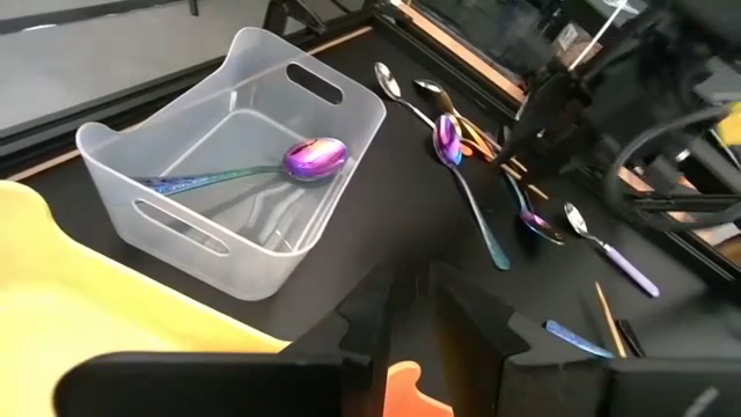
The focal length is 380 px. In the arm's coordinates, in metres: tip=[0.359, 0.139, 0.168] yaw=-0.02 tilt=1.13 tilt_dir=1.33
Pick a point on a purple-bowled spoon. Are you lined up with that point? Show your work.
Purple-bowled spoon: pixel (290, 162)
Spot straight below the gripper: (272, 415)
Offset right in the image ~ -0.027 m (as if seen from straight overhead; perspective puts the point's pixel right of the landing spot)
Offset up in the image ~ 0.190 m
Image right, in the arm's axes = (cos(yaw), sin(yaw)) = (cos(-0.02), sin(-0.02)) = (1.000, -0.020)
Image up, in the arm's axes = (-sin(yaw), cos(yaw)) = (0.020, 1.000)
Move = offset right * image right + offset up * image up = -0.027 * (1.000, -0.020) + 0.190 * (0.020, 1.000) = (-0.023, 0.191) m
New position = tip + move = (0.359, 0.139) + (-0.023, 0.191) = (0.336, 0.330) m
Length of the move = sqrt((-0.023)**2 + 0.191**2) = 0.192 m
Lined up (within 0.02 m)? 0.192 >= 0.02, so no
